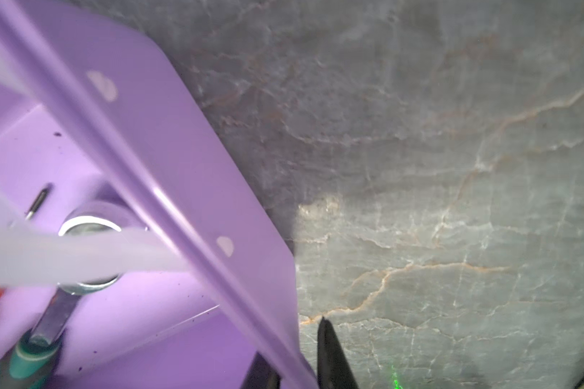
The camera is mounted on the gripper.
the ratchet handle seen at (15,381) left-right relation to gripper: left
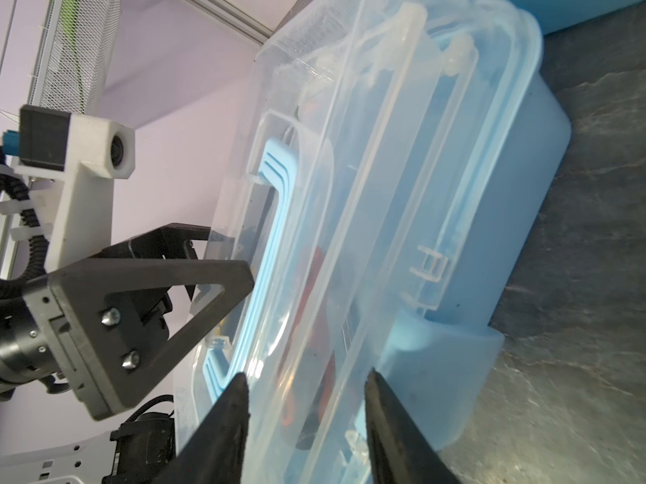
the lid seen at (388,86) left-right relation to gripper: right
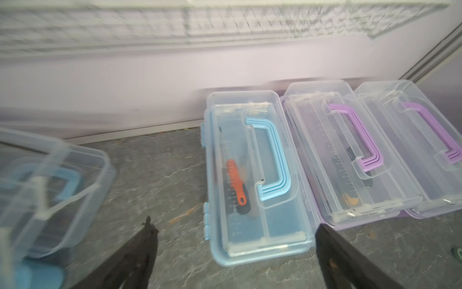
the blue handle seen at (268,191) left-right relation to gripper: right
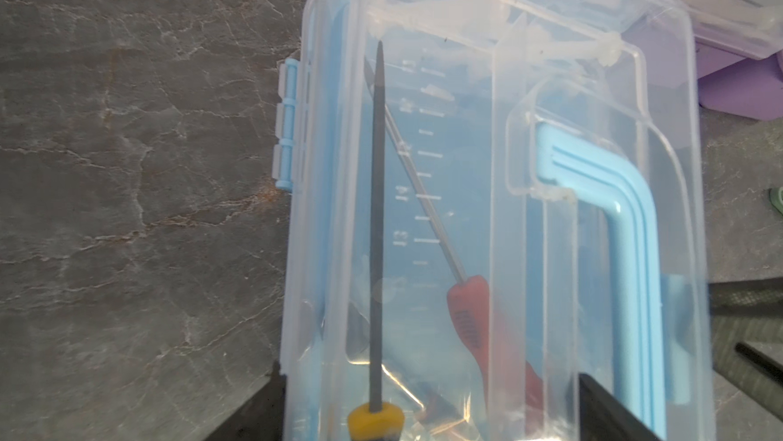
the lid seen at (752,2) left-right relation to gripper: right
